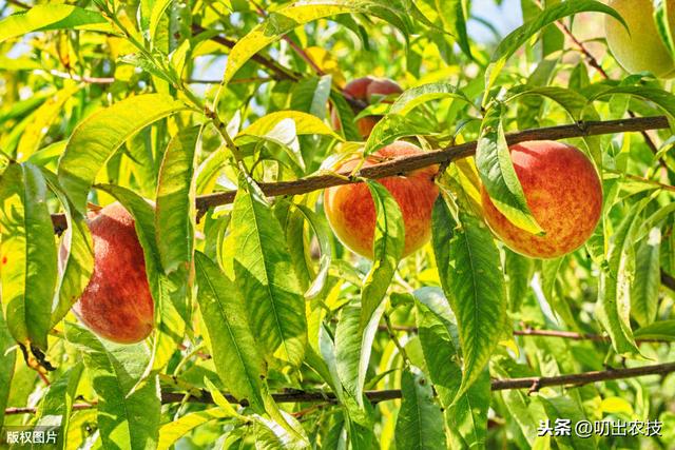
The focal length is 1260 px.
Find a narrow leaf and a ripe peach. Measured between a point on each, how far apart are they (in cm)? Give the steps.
Narrow leaf: pixel (470, 288), depth ≈ 65.9 cm
Ripe peach: pixel (116, 280), depth ≈ 70.6 cm
Offset across the image ≈ 19.4 cm
Depth offset = 70.6 − 65.9 = 4.7 cm
Distance = √(offset across the image² + depth offset²) = √(19.4² + 4.7²) = 20.0 cm
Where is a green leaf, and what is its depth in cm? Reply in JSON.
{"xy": [379, 273], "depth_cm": 64.4}
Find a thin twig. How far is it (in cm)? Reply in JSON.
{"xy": [419, 162], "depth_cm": 69.1}
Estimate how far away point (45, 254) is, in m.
0.601
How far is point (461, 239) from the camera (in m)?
0.672
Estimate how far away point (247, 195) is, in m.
0.656
